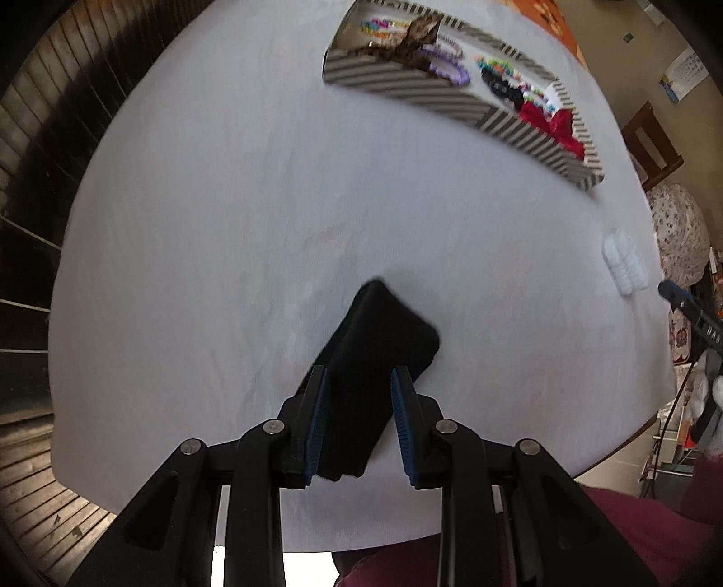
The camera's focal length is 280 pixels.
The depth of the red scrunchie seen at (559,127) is 8.6 in.
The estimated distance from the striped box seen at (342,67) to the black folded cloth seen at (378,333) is 8.1 in.
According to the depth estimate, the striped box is 6.4 in from the camera.
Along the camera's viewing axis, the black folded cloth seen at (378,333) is 5.6 in out.
